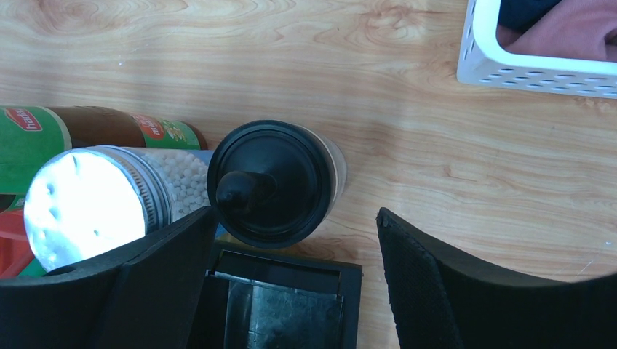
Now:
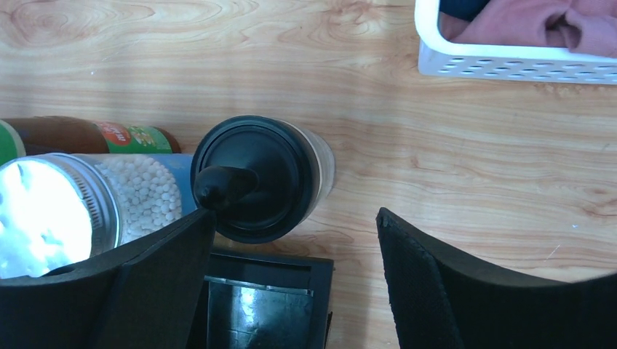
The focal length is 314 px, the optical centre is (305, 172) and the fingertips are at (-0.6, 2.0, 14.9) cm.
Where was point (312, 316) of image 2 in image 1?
[342, 322]
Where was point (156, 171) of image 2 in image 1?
[197, 168]
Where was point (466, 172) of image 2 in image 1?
[498, 183]
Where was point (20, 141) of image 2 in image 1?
[66, 131]
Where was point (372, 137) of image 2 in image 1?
[405, 143]
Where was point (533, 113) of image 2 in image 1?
[571, 127]
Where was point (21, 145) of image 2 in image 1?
[67, 135]
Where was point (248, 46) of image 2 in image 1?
[282, 44]
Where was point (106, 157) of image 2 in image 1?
[146, 151]
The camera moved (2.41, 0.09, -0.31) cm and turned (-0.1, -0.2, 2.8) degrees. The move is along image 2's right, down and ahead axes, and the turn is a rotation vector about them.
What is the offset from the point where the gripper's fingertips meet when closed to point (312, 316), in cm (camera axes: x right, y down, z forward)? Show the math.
In image 1: (342, 322)
Lens distortion: small
With the camera's turn undone = (342, 322) rotated by (0.1, 0.2, -2.8) degrees = (350, 319)
Parallax in x = 350 - 312 = 38 px
Pixels from centre = 350 - 305 = 45 px
Depth = (focal length * move right - pixels from centre * move ahead) / parallax = (314 * 2.41 - 45 * (-0.31)) / 38 = (756.74 - (-13.95)) / 38 = 770.69 / 38 = 20.3 cm
Right of the camera = (x - centre x) * depth / focal length = (312 - 305) * 20.3 / 314 = 0.5 cm
Down from the camera = (y - centre y) * depth / focal length = (316 - 172) * 20.3 / 314 = 9.3 cm
From the fingertips = (right, down, depth) - fingertips = (0.5, 9.3, 20.3) - (-0.6, 2.0, 14.9) = (1.1, 7.3, 5.4) cm
Between the fingers? no
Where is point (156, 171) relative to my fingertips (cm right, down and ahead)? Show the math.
In image 1: (197, 168)
Lens distortion: small
With the camera's turn undone = (197, 168) rotated by (0.1, 0.2, -2.8) degrees = (198, 173)
Parallax in x = 198 - 156 = 42 px
Pixels from centre = 198 - 305 = -107 px
Depth = (focal length * move right - pixels from centre * move ahead) / parallax = (314 * 2.41 - (-107) * (-0.31)) / 42 = (756.74 - 33.17) / 42 = 723.57 / 42 = 17.2 cm
Right of the camera = (x - centre x) * depth / focal length = (156 - 305) * 17.2 / 314 = -8.2 cm
Down from the camera = (y - centre y) * depth / focal length = (171 - 172) * 17.2 / 314 = -0.1 cm
From the fingertips = (right, down, depth) - fingertips = (-8.2, -0.1, 17.2) - (-0.6, 2.0, 14.9) = (-7.6, -2.1, 2.3) cm
Between the fingers? no
